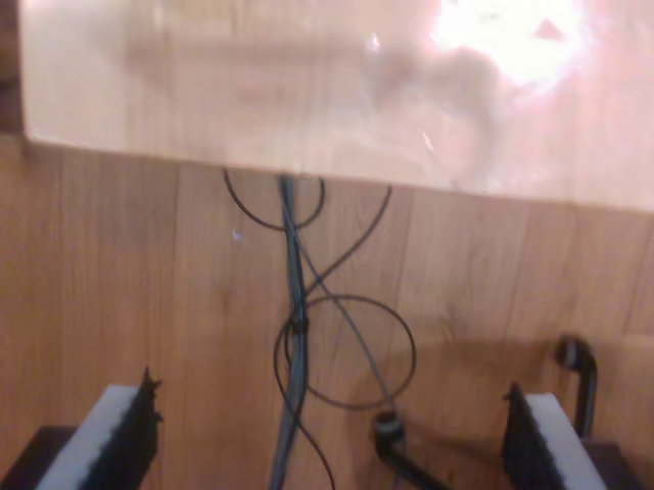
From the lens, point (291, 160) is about 263 mm away.
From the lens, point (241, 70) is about 251 mm away.
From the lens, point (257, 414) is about 337 mm away.
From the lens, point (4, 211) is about 309 mm away.
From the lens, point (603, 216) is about 300 mm away.
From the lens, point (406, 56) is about 248 mm away.
